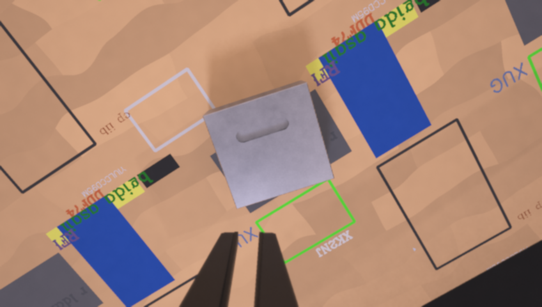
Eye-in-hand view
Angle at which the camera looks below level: 76 deg
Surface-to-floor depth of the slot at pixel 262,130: 0.003 m
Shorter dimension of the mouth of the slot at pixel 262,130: 0.008 m
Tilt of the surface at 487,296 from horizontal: 90 deg
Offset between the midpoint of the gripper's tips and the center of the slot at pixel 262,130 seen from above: 0.022 m
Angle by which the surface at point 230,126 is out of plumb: 90 deg
